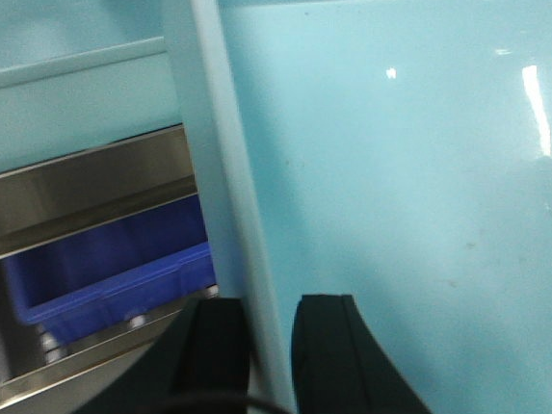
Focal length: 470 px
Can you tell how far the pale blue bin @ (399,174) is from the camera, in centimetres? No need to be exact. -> 20 cm.
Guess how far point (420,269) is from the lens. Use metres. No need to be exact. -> 0.19 m.
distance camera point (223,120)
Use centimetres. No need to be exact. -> 11 cm.
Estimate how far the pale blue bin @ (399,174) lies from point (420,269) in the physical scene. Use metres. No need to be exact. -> 0.04 m.
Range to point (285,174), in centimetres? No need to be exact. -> 18 cm.
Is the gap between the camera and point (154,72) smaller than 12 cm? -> No.
